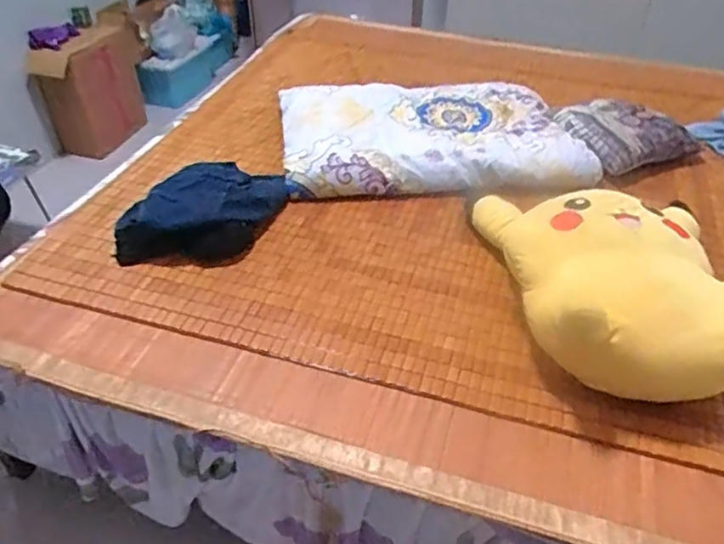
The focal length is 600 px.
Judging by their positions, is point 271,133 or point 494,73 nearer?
point 271,133

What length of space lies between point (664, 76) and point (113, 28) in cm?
188.9

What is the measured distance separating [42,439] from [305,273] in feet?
1.86

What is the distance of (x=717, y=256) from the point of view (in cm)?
125.8

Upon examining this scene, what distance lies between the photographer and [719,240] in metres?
1.28

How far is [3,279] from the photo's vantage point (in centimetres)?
109.8

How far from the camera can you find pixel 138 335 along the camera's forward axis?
3.415 ft

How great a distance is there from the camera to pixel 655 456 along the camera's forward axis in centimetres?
88.8

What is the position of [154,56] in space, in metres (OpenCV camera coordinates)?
(-0.811, -0.840, 2.351)

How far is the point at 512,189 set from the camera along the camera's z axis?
1.38 metres

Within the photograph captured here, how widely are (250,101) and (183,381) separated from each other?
94.8cm

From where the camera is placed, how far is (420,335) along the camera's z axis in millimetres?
1055

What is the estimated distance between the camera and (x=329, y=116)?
1428 mm

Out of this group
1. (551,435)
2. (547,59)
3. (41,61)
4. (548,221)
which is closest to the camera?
(551,435)

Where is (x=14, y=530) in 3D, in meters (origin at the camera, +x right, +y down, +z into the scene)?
(-0.954, 0.711, 1.656)

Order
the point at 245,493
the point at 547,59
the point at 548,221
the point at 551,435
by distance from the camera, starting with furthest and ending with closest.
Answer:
the point at 547,59 > the point at 548,221 > the point at 245,493 > the point at 551,435

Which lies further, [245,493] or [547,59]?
[547,59]

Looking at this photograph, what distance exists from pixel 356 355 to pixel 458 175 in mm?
554

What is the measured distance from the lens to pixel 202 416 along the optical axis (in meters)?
0.93

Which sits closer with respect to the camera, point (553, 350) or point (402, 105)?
point (553, 350)

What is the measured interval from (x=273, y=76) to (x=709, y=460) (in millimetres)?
1480

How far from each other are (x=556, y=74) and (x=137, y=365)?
1.41 meters

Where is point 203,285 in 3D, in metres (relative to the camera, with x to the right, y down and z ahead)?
(-0.297, 0.025, 1.130)
